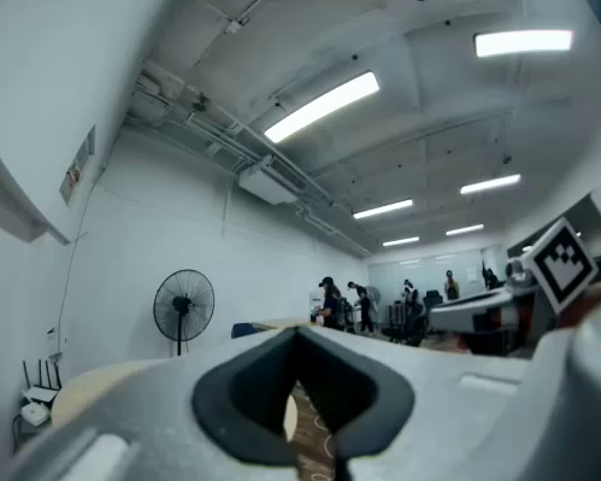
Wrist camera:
The distance between the lens and point (x=192, y=153) is 7 feet.
Along the camera's viewing axis, point (x=165, y=303) is 6 feet out.
The camera is separated from point (x=436, y=283) by 17 feet.
Looking through the camera, point (x=404, y=274) is about 19 feet away.
From the look of it, point (x=255, y=177) is 8 feet from the camera.
